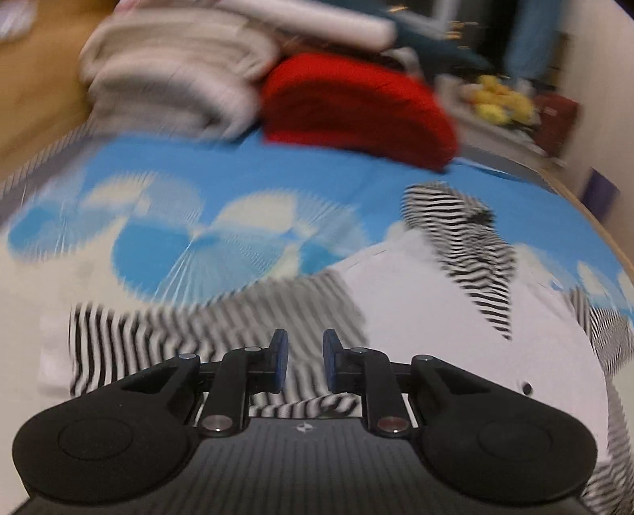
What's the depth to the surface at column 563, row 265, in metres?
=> 0.564 metres.
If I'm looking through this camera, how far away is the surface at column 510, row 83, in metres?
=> 1.374 metres.
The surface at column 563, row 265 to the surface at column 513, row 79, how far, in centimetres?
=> 153.0 centimetres.
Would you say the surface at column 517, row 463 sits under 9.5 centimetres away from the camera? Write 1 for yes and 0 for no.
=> 1
